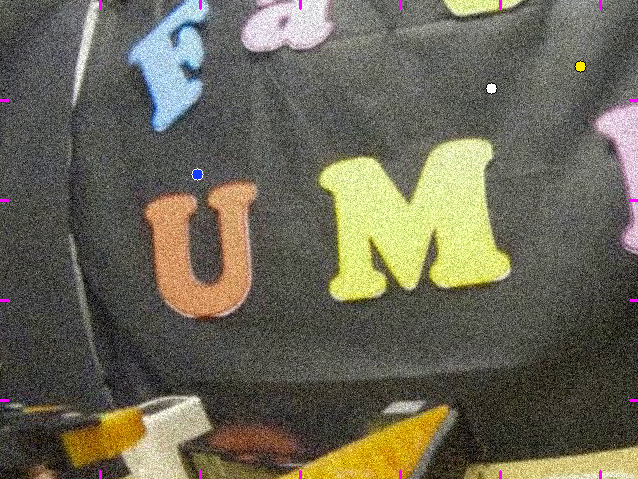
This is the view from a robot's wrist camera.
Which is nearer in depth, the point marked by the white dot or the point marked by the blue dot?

the point marked by the white dot

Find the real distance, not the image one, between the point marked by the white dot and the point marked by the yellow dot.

~7.2 in

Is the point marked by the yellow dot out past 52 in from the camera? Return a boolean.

false

